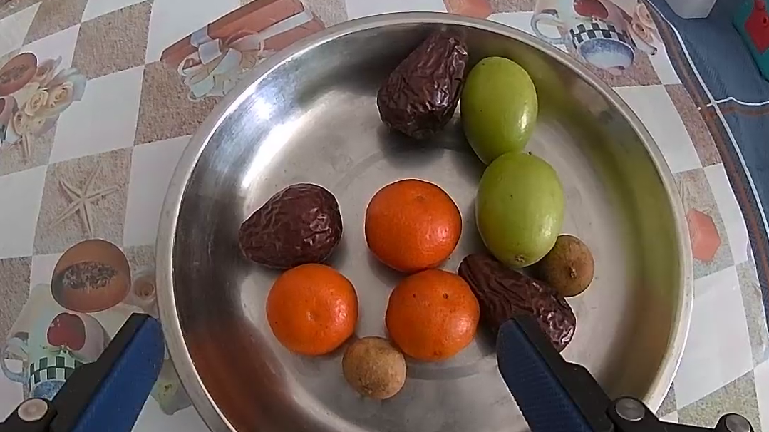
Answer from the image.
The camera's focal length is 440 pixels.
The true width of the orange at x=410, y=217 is 3.9 cm.
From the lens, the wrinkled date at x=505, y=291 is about 15.8 cm away.
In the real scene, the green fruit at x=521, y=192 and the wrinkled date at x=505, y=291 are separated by 4.0 cm, point to point.
